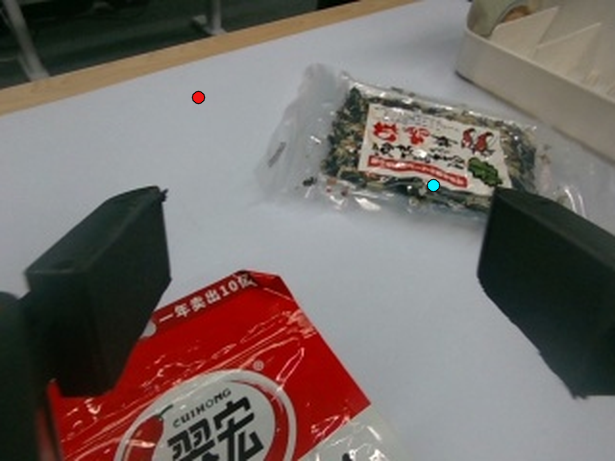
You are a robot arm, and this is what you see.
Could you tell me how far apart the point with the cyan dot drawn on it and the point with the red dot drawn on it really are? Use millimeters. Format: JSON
{"estimate_mm": 227}
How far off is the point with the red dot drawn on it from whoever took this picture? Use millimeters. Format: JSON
{"estimate_mm": 386}
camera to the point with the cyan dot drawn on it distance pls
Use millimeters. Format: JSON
{"estimate_mm": 314}
